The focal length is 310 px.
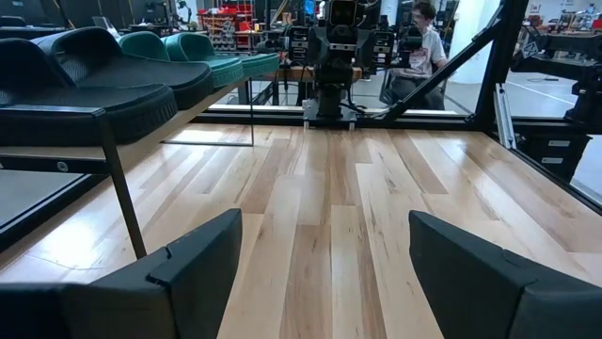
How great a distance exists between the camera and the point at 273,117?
2.533 feet

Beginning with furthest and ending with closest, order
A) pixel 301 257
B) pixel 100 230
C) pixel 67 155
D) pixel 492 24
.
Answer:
1. pixel 492 24
2. pixel 100 230
3. pixel 301 257
4. pixel 67 155

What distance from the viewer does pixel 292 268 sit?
0.33 metres

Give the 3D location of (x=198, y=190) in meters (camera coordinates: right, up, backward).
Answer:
(-0.162, -0.029, -0.473)

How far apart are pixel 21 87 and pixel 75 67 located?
5.3 cm

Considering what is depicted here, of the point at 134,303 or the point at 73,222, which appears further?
the point at 73,222

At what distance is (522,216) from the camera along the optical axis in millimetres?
413

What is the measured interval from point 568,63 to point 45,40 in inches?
41.06

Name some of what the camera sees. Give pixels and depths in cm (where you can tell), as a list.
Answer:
- black slides (103,89)
- teal slides (188,52): 48.7 cm

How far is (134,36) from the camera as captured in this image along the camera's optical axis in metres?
0.40

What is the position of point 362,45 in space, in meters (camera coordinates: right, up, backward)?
(0.101, 0.214, -0.514)

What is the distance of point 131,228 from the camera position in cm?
23.9

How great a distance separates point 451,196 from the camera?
0.46m

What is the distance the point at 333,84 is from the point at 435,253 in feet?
2.18

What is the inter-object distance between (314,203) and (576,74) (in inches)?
30.17

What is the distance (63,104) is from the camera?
230 mm

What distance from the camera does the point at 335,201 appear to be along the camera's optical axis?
444mm

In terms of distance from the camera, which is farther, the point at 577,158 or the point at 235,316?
the point at 577,158
